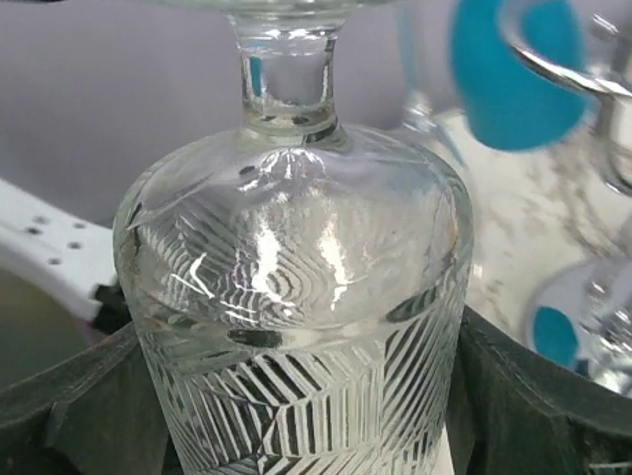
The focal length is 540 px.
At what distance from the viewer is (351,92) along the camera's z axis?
66.4cm

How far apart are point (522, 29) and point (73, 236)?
33.6cm

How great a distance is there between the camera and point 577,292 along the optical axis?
44.2 cm

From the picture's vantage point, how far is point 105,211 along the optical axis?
0.75 meters

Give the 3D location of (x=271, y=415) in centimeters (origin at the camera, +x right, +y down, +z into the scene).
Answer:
(-0.7, 2.9, 8.7)

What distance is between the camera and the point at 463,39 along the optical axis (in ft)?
0.97

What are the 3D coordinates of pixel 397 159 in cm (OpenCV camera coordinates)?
(1.4, -1.3, 9.1)

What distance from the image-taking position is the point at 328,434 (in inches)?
3.57

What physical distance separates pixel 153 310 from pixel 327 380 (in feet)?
0.10

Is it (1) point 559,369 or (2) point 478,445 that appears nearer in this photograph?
(1) point 559,369

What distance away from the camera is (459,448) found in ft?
0.42

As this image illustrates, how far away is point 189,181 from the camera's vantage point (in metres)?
0.09

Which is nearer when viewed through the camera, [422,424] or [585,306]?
[422,424]

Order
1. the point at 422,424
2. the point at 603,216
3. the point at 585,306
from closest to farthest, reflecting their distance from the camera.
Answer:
the point at 422,424
the point at 585,306
the point at 603,216

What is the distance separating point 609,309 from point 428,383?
0.39m

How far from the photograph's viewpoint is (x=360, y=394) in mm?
87

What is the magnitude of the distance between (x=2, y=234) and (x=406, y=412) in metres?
0.38

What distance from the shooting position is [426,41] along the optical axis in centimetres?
62.8

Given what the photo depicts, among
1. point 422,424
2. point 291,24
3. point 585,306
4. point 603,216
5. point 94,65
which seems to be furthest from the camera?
point 94,65

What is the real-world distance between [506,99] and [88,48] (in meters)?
0.47

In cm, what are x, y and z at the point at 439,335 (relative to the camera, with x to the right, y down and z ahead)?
(2.2, 1.7, 9.3)

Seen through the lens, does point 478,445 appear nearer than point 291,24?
No

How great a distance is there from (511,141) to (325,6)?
286mm
